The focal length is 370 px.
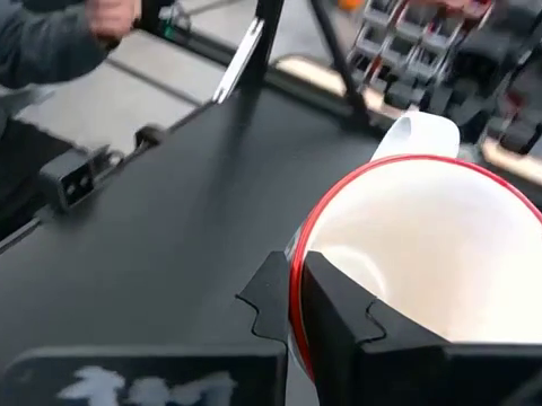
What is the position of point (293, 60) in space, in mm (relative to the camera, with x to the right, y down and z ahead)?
(44, -286, 726)

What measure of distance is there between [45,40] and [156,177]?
0.405 meters

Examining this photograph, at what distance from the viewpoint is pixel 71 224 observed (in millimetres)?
371

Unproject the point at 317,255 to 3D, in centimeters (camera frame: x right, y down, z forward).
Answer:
(1.3, 1.4, 10.0)

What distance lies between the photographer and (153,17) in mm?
678

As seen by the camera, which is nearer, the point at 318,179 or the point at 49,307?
the point at 49,307

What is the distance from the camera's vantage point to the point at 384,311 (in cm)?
6.8

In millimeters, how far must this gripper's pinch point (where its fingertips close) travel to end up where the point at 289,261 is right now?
11

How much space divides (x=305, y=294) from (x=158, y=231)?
331 mm

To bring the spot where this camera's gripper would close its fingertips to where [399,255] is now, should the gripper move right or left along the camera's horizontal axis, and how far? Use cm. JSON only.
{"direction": "right", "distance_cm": 4.3}

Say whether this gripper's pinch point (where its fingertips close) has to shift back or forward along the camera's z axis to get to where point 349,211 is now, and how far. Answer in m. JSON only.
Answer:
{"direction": "forward", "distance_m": 0.024}

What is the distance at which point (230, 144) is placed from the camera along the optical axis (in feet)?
1.725

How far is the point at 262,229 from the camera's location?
0.430 m

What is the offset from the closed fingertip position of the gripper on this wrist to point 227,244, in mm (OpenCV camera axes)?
(-55, 27, 295)

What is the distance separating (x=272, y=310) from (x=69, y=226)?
368 mm

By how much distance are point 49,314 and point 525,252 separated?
338mm

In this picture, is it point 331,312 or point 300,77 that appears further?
point 300,77

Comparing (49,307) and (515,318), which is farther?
(49,307)

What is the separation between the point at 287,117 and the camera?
2.020 ft

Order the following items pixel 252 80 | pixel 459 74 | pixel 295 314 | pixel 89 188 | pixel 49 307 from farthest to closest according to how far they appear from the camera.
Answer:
1. pixel 252 80
2. pixel 459 74
3. pixel 89 188
4. pixel 49 307
5. pixel 295 314

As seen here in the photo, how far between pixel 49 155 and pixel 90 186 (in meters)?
0.429

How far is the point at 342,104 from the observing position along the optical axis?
650mm

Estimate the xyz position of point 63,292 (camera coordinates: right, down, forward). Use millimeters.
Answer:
(-187, 81, 319)

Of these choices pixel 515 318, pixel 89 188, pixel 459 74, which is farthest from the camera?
pixel 459 74

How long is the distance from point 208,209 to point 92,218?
12.8 cm

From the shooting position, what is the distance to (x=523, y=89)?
2129 mm

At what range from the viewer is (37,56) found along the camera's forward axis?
63.1 cm
